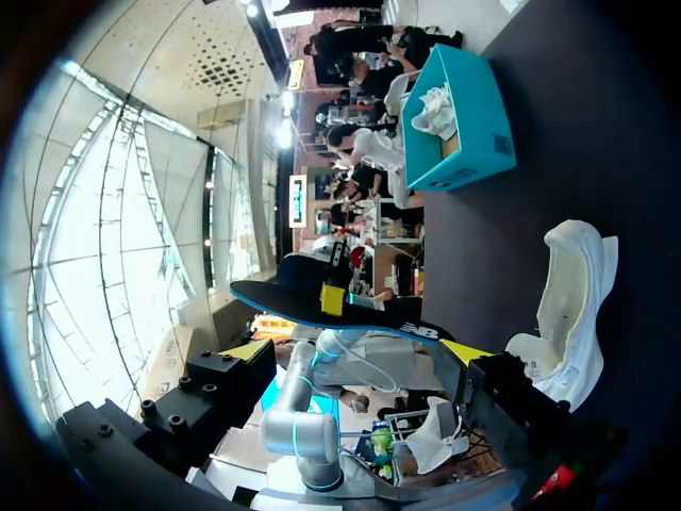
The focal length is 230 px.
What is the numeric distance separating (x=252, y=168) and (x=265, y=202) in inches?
51.09

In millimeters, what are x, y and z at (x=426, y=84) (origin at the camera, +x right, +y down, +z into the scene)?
(194, -492, 455)

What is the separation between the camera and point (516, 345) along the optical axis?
19.6 centimetres

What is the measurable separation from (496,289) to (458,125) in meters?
0.361

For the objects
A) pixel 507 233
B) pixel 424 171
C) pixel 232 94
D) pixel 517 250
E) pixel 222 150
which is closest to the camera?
pixel 517 250

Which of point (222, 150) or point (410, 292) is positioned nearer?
point (410, 292)

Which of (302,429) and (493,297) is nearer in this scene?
(302,429)

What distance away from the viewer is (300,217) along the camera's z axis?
7.263m

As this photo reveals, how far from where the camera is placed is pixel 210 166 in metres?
4.899

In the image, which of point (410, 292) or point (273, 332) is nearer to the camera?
point (410, 292)

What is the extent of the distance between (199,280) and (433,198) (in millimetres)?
5974

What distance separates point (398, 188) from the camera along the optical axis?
2248mm

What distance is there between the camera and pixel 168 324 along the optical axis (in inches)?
140.87

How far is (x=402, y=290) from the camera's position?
2.574m

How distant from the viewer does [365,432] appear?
67.77 inches

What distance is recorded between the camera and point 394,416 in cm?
179.9

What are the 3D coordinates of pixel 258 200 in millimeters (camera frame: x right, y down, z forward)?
(-3041, -1903, 6310)

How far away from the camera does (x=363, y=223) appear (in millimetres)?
3219

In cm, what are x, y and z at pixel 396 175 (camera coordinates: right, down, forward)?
(41.3, -88.9, 215.0)

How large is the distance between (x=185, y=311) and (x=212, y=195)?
317.9 centimetres

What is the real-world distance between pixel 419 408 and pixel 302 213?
6611mm

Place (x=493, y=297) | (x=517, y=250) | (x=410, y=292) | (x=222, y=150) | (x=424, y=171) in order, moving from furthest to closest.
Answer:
1. (x=222, y=150)
2. (x=410, y=292)
3. (x=424, y=171)
4. (x=493, y=297)
5. (x=517, y=250)

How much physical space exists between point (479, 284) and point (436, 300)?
30.9 centimetres
